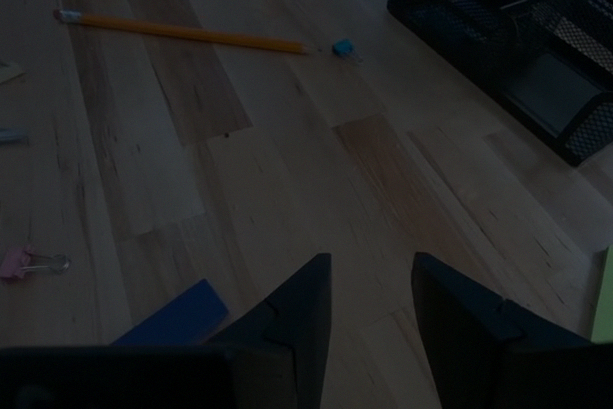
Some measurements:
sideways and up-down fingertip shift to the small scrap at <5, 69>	22.3 cm to the left; 5.5 cm up
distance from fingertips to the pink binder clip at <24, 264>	16.3 cm
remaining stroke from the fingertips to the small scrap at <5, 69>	14.9 cm
